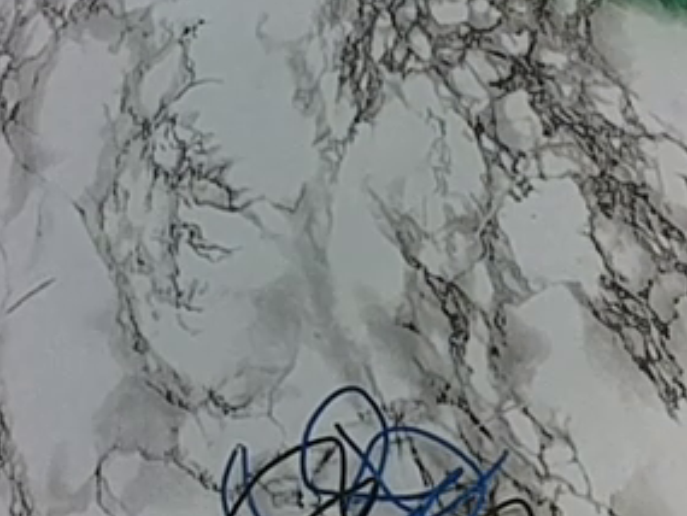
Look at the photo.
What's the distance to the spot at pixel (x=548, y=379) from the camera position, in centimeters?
32.3 cm
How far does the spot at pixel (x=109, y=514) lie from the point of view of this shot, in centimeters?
31.6 cm
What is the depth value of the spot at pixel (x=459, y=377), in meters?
0.329 m
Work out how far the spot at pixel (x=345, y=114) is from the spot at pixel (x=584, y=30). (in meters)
0.140 m
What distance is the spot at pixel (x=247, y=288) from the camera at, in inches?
14.4 in
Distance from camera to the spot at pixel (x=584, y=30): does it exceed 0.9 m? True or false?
False
